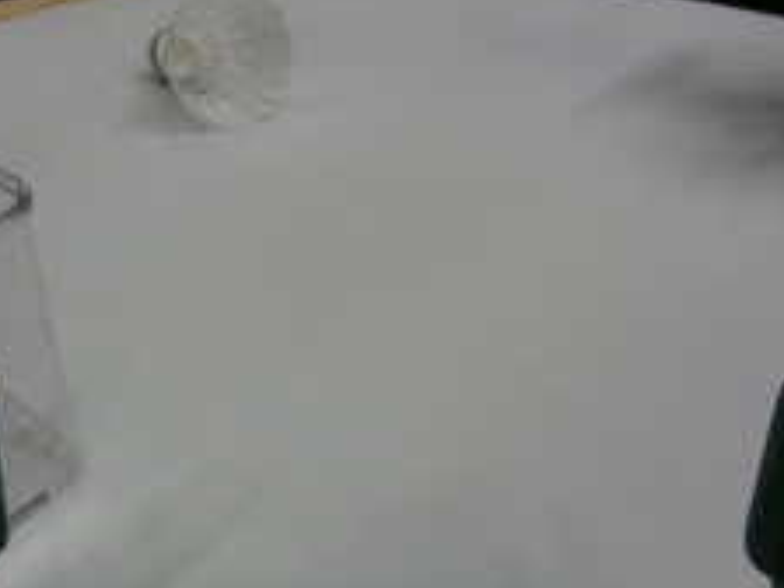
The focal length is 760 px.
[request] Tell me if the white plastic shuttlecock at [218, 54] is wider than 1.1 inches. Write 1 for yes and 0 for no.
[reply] 1
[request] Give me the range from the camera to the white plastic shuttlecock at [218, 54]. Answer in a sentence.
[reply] The depth is 14.5 inches.
